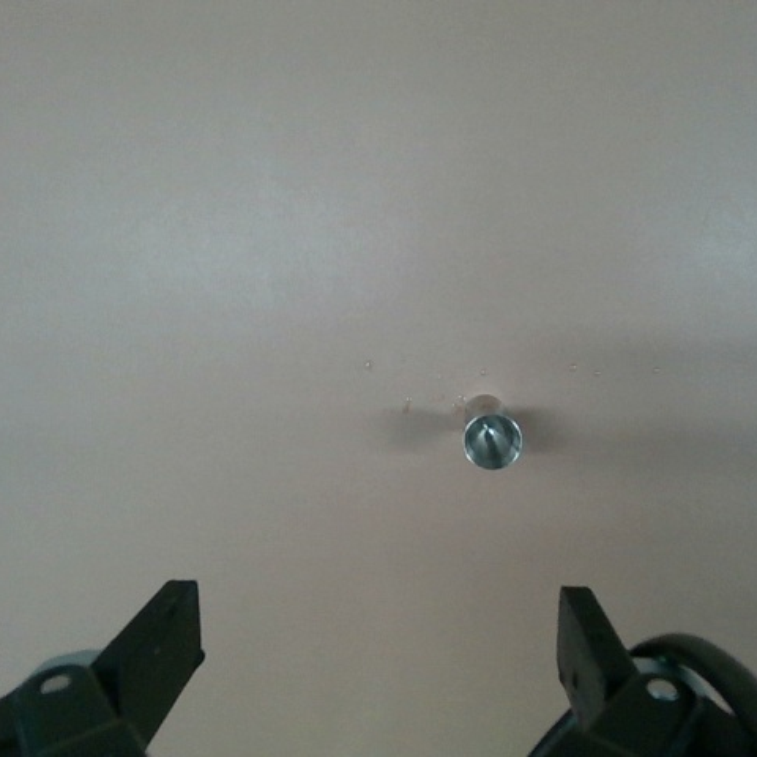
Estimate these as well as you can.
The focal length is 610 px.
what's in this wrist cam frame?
A small shiny metal cup-like object sits on a plain pale surface with a few tiny clear droplets or specks nearby, and black gripper fingers show at the bottom corners.

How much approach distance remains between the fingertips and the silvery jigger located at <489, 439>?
34.4 centimetres.

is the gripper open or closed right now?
Open, fingers wide apart

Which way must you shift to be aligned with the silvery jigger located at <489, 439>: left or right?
Right.

